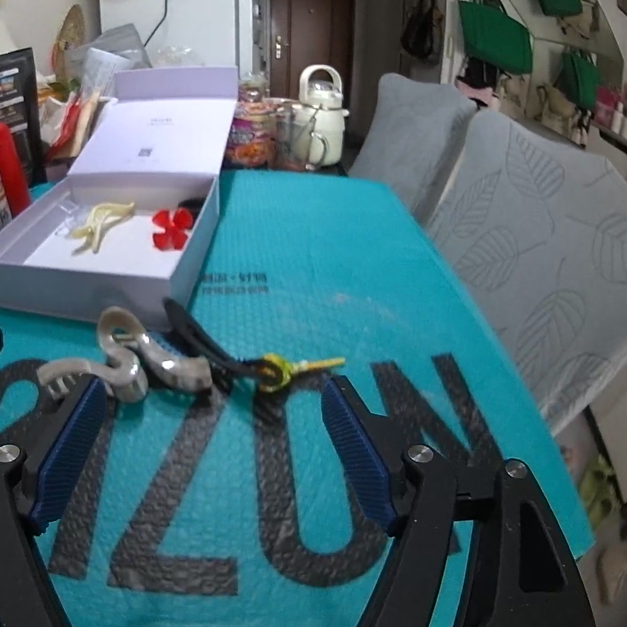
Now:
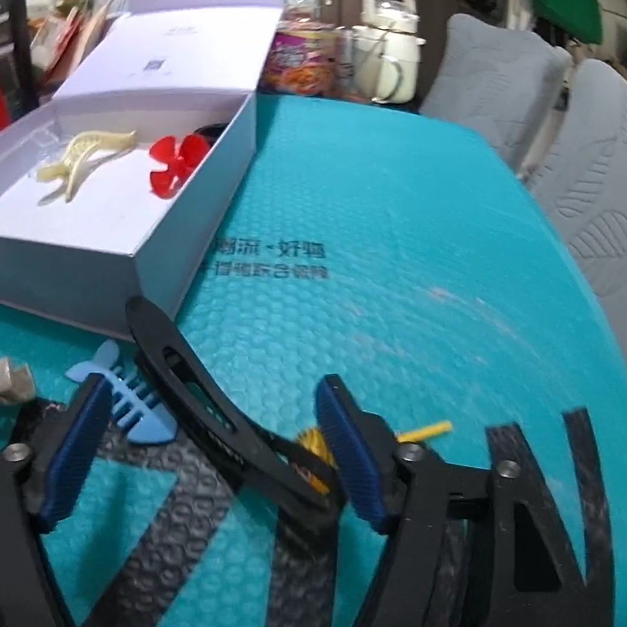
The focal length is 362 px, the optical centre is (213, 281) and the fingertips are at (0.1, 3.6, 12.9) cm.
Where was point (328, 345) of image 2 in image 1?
[269, 324]
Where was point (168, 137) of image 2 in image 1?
[164, 210]
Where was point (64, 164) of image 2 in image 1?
[90, 227]
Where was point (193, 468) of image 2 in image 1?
[194, 403]
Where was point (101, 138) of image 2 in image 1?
[112, 208]
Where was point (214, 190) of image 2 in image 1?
[199, 245]
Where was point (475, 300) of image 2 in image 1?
[365, 298]
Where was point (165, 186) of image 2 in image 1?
[163, 243]
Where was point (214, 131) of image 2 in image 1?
[193, 204]
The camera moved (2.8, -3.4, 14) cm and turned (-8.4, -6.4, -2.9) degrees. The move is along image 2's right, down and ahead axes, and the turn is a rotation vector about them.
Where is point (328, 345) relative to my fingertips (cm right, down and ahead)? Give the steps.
In image 1: (269, 324)
Lens distortion: small
Without the rotation = (269, 324) rotated by (8.4, 6.4, 2.9) degrees = (310, 275)
Parallax in y = 275 − 345 = -70 px
Pixels from centre = 275 − 281 = -6 px
Depth = (focal length × move down − pixels from centre × move ahead) / parallax = (362 × (-3.4) − (-6) × 14) / (-70) = (-1230.8 − (-84)) / (-70) = -1146.8 / (-70) = 16.4 cm
Right of the camera ≈ 5.5 cm
Down from the camera ≈ 3.0 cm
Offset = (right, down, depth) − fingertips = (5.5, 3.0, 16.4) − (0.1, 3.6, 12.9) = (5.4, -0.6, 3.5) cm
Would the fingertips close on that exact spot? no
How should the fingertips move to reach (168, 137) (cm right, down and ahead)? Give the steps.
In image 1: (164, 210)
Lens distortion: small
Without the rotation = (164, 210) rotated by (8.4, 6.4, 2.9) degrees = (209, 152)
Parallax in x = 209 − 168 = 41 px
Pixels from centre = 209 − 213 = -4 px
Depth = (focal length × move right − pixels from centre × move ahead) / parallax = (362 × 2.8 − (-4) × 14) / 41 = (1013.6 − (-56)) / 41 = 1069.6 / 41 = 26.1 cm
Right of the camera ≈ -3.5 cm
Down from the camera ≈ -11.1 cm
Offset = (right, down, depth) − fingertips = (-3.5, -11.1, 26.1) − (0.1, 3.6, 12.9) = (-3.6, -14.7, 13.2) cm
Would the fingertips close on that exact spot? no
